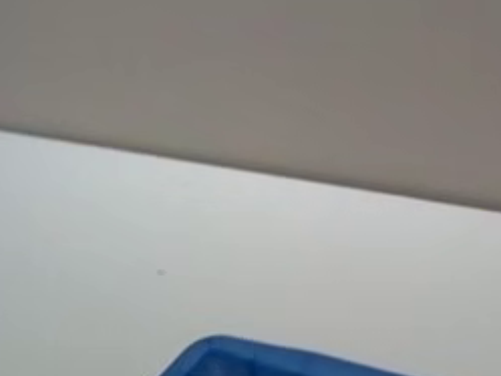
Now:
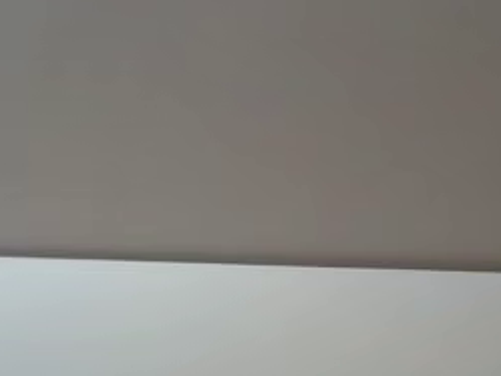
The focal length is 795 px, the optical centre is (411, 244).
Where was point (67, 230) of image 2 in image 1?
[374, 164]
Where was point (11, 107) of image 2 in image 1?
[341, 32]
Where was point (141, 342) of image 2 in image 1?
[453, 293]
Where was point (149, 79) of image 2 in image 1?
[492, 13]
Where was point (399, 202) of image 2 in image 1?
out of view
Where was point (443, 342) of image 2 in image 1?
out of view
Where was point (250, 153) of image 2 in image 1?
out of view
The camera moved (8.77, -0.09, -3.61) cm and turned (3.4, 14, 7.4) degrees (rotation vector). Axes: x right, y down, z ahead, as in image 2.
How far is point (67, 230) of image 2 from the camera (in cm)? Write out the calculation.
In image 1: (374, 164)
Lens distortion: small
Corrected for the turn = (374, 164) rotated by (-3.4, -14, -7.4) degrees = (167, 228)
Disparity in x = 167 - 67 = 100 px
Pixels from centre = 167 - 411 = -244 px
Depth = (focal length · move right - pixels from centre · move ahead) / disparity = (795 · 8.77 - (-244) · (-3.61)) / 100 = (6972.15 - 880.84) / 100 = 6091.31 / 100 = 60.9 cm
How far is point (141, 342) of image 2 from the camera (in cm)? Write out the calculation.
In image 1: (453, 293)
Lens distortion: small
Corrected for the turn = (453, 293) rotated by (-3.4, -14, -7.4) degrees = (266, 349)
Disparity in x = 266 - 141 = 125 px
Pixels from centre = 266 - 411 = -145 px
Depth = (focal length · move right - pixels from centre · move ahead) / disparity = (795 · 8.77 - (-145) · (-3.61)) / 125 = (6972.15 - 523.45) / 125 = 6448.7 / 125 = 51.6 cm
